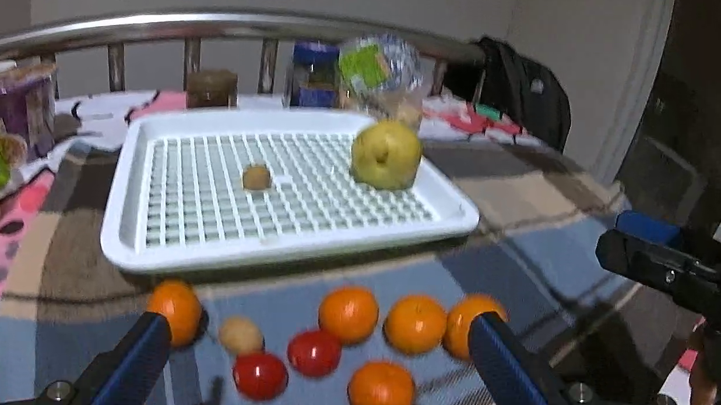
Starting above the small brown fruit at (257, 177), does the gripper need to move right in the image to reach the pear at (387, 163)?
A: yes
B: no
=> A
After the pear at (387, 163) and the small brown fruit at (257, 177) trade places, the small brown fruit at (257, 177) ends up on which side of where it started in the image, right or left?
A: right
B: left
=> A
